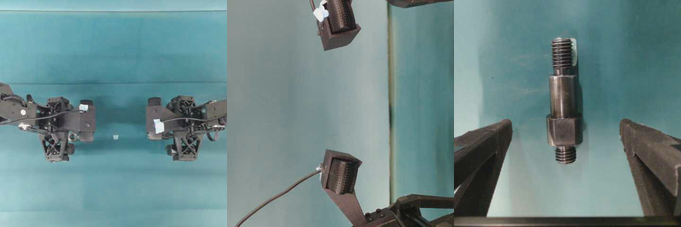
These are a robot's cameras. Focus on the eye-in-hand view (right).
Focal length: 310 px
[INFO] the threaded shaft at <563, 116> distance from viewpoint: 16.3 cm
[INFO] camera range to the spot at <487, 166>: 13.2 cm
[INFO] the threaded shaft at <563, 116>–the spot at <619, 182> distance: 5.9 cm
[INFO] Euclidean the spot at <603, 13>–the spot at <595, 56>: 2.3 cm
